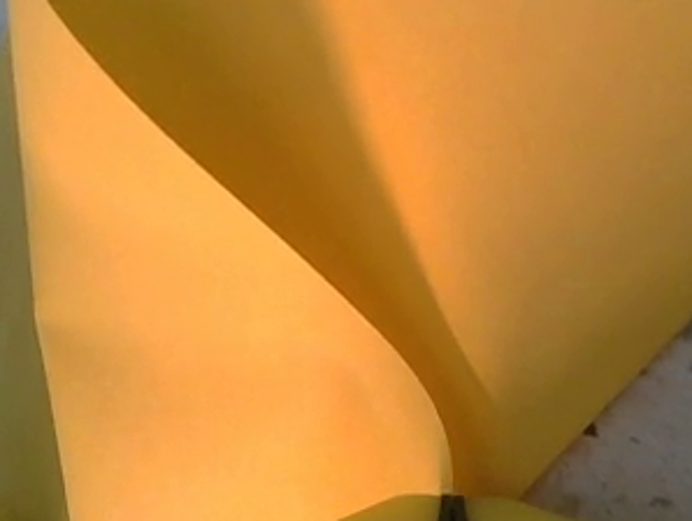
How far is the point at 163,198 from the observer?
0.110m

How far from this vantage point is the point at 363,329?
9.7 cm

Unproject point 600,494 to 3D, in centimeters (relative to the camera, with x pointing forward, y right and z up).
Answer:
(8.9, 2.5, -2.3)

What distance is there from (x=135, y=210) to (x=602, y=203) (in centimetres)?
5.8

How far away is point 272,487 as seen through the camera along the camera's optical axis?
4.32 inches

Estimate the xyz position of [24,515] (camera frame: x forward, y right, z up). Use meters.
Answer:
(0.149, -0.049, -0.039)

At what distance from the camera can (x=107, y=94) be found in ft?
0.369

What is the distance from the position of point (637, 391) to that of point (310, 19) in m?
0.050

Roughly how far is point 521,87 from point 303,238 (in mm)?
30

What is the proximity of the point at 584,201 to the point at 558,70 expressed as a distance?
12 mm

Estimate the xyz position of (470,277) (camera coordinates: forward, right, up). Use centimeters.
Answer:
(9.0, 1.2, -0.2)

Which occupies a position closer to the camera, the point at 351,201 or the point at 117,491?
the point at 351,201

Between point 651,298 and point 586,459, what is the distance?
0.73 inches

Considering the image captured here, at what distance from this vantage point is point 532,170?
0.084 meters

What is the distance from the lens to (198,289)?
10.9cm

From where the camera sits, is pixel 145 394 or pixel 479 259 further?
pixel 145 394

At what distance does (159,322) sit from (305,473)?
2.6cm

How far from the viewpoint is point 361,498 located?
10.2 centimetres

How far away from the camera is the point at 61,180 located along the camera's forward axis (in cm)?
12.0

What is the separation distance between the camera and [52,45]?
0.383 feet

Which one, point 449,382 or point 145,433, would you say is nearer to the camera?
point 449,382
